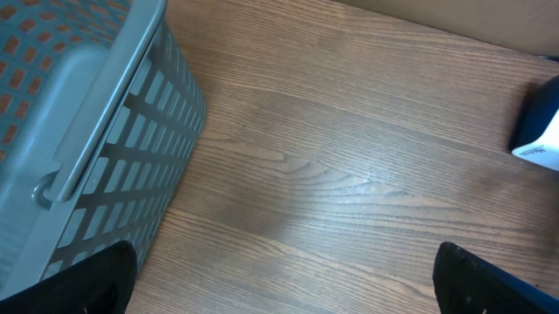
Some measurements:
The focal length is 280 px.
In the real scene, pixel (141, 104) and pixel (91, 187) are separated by 7.1 cm, point to point.
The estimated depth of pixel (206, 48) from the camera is 44.3 cm.
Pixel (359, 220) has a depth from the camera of 41.0 cm.
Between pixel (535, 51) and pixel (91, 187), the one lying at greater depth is pixel (535, 51).
